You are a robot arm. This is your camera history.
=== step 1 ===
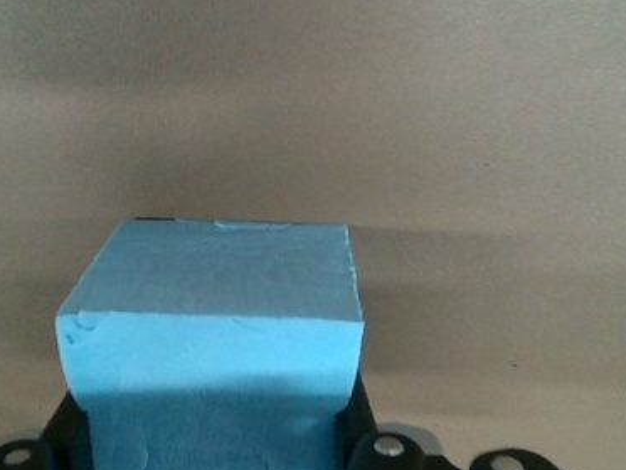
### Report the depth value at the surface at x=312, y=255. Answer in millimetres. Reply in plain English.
The depth at the surface at x=312, y=255 is 157 millimetres.

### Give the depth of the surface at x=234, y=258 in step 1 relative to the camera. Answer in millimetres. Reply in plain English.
The depth of the surface at x=234, y=258 in step 1 is 154 millimetres.

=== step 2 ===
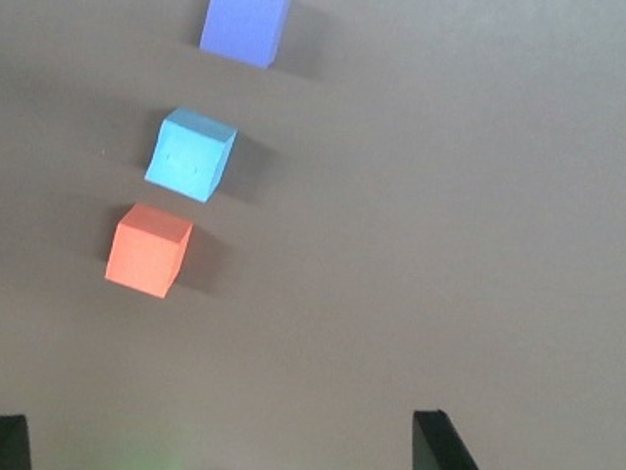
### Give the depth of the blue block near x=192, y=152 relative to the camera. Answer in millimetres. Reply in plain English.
The blue block near x=192, y=152 appears at a camera distance of 577 millimetres.

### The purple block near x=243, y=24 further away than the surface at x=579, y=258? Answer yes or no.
no

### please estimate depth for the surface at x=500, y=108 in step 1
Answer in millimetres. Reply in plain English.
The surface at x=500, y=108 in step 1 appears at a camera distance of 159 millimetres.

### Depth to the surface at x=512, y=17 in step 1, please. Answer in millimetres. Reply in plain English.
The depth at the surface at x=512, y=17 in step 1 is 150 millimetres.

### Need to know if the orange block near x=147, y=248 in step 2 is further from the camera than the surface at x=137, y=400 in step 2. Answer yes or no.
no

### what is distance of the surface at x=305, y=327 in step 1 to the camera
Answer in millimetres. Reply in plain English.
The depth of the surface at x=305, y=327 in step 1 is 130 millimetres.

